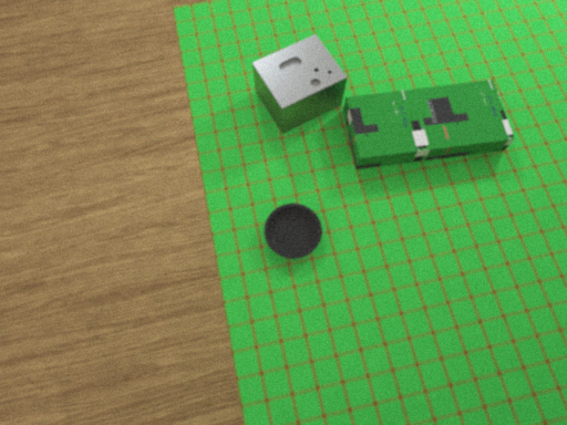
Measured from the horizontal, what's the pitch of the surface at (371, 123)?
approximately 0°

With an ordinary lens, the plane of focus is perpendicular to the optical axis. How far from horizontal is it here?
approximately 20°

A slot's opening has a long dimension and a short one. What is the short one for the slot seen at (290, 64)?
approximately 1.6 centimetres

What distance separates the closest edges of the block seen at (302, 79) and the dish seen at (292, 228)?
approximately 11.2 centimetres

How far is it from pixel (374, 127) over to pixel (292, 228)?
approximately 17.6 centimetres

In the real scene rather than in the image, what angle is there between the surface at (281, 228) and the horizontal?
approximately 0°

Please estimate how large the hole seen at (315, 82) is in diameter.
approximately 1.3 centimetres

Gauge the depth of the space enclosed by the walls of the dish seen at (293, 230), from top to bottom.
approximately 1.0 centimetres

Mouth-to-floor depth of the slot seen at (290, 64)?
approximately 0.5 centimetres

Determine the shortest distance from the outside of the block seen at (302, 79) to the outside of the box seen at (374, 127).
approximately 0.8 centimetres

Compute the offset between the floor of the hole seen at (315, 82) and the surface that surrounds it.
approximately 0.5 centimetres

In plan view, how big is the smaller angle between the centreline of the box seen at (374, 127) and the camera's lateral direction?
approximately 8°

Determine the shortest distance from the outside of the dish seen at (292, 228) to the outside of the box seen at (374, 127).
approximately 9.0 centimetres

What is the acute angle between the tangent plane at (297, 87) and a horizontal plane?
approximately 0°

